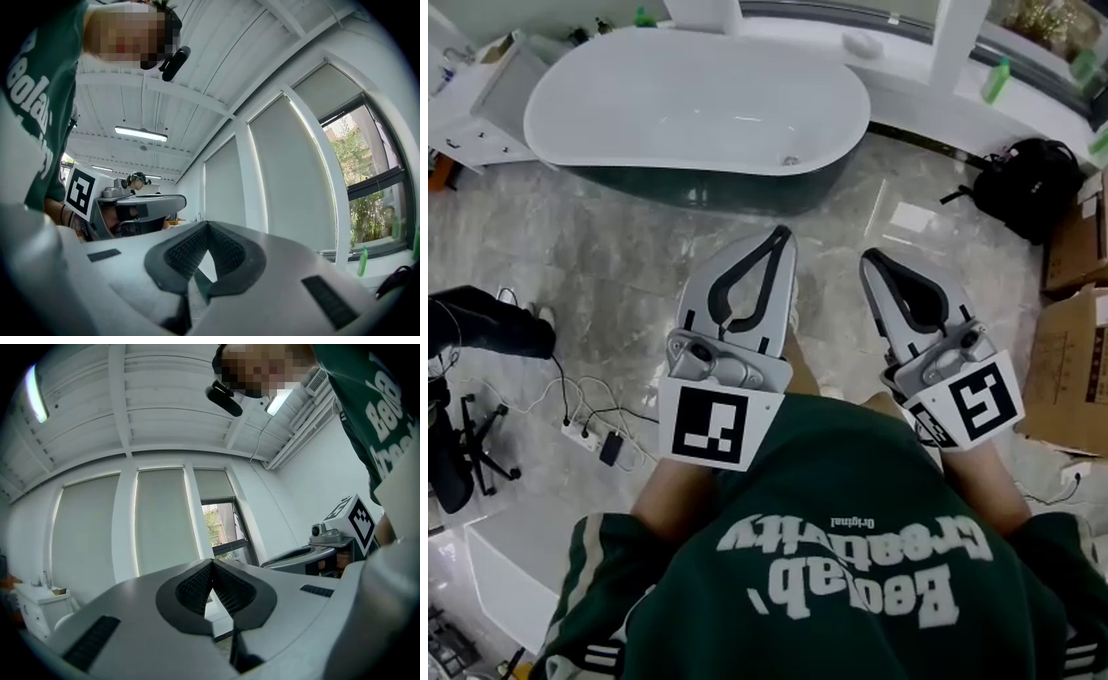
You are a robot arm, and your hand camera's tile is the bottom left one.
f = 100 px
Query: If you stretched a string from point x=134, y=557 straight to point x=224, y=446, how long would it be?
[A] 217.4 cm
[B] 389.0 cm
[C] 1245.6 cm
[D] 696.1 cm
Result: A
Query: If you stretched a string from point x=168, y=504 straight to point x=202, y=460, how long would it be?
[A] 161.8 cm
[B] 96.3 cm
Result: B
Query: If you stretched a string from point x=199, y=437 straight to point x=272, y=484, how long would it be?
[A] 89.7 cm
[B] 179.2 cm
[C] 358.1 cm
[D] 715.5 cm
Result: B
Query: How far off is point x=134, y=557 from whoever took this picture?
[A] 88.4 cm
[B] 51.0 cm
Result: A
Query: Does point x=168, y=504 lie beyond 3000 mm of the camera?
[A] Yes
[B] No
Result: B
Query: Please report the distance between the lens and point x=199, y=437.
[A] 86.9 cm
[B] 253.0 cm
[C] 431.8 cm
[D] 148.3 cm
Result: D
